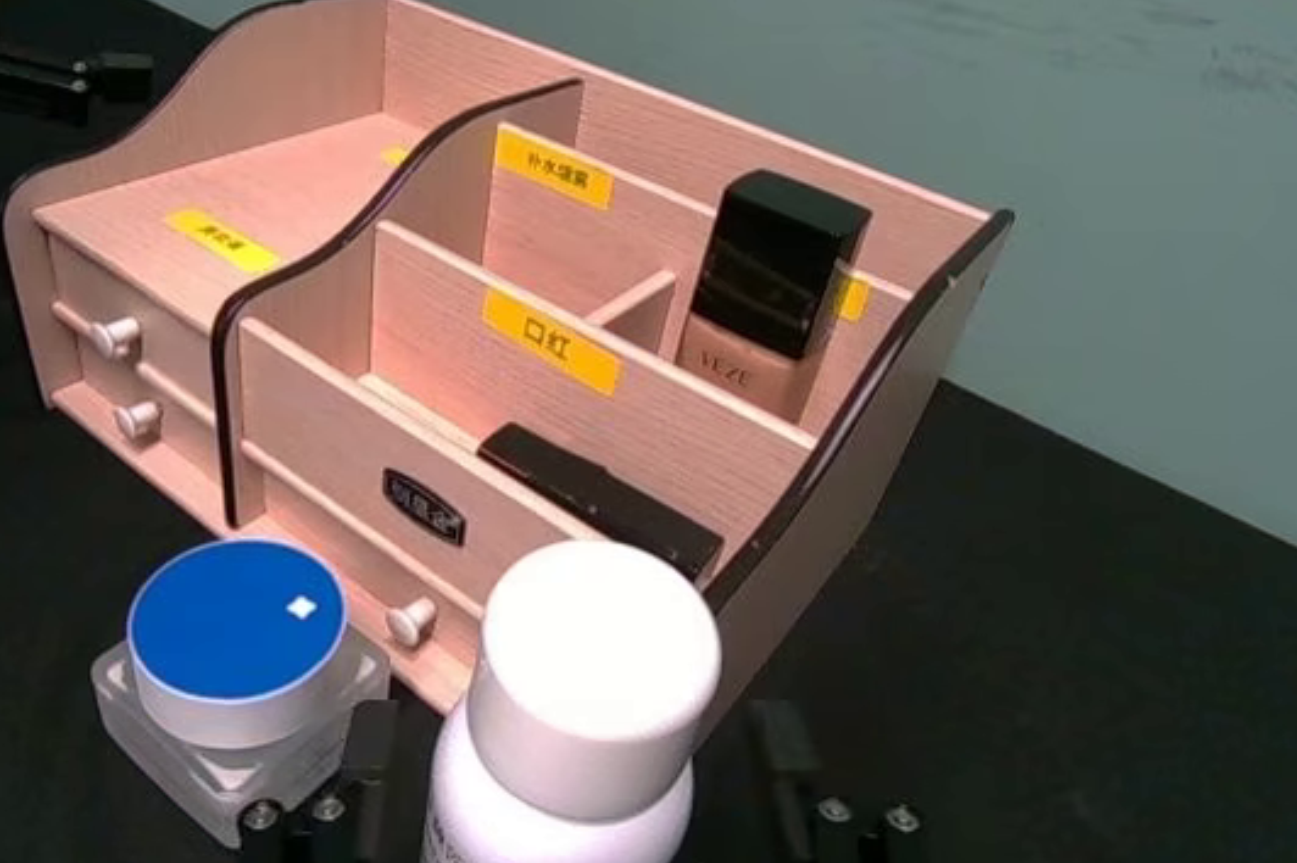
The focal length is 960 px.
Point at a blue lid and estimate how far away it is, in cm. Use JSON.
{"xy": [235, 620], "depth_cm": 24.2}
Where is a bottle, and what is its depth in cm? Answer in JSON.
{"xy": [561, 793], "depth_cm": 13.7}
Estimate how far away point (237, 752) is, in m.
0.233
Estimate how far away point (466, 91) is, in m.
0.412
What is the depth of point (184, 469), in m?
0.353
